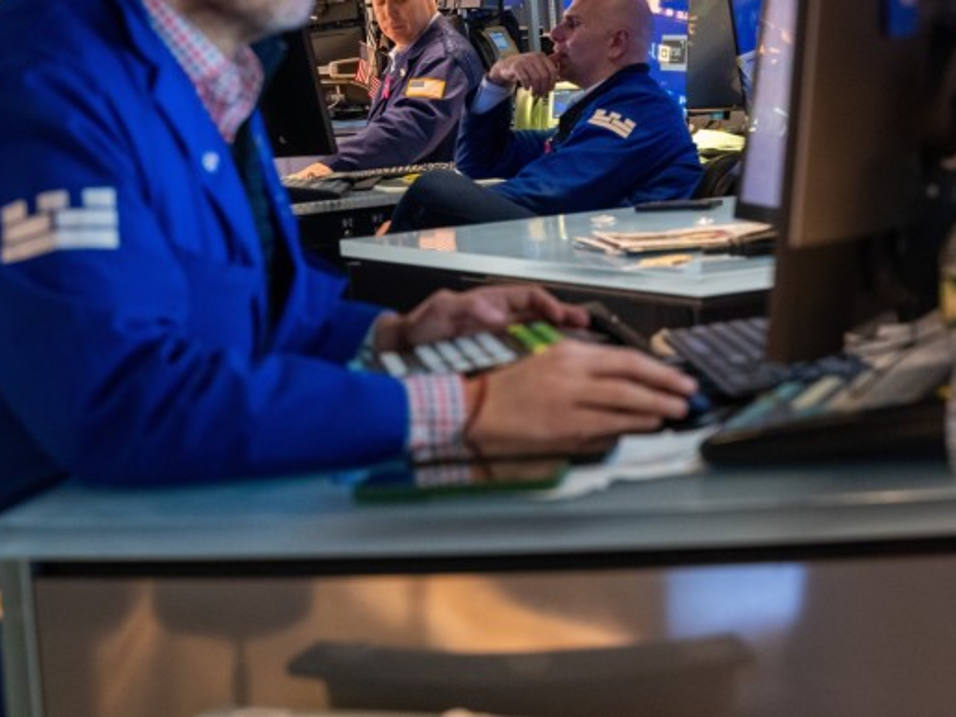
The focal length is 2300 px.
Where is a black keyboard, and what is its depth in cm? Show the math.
Location: (351, 182)
Edge pixels: (288, 193), (451, 163)
Span in the image = sqrt((451 - 288)^2 + (193 - 163)^2) = 166 px
Physical span: about 32.5 cm
Distance = focal length * physical span / span in the image = 2300 * 32.5 / 166 = 450.3 cm
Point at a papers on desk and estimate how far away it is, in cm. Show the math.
Location: (673, 238)
Edge pixels: (575, 243), (771, 228)
Span in the image = sqrt((771 - 575)^2 + (243 - 228)^2) = 197 px
Physical span: about 25.7 cm
Distance = focal length * physical span / span in the image = 2300 * 25.7 / 197 = 300.1 cm
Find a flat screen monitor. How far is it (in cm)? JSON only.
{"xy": [771, 86], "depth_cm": 253.1}
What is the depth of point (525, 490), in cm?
185.2
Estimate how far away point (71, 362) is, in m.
1.878
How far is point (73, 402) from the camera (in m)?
1.885
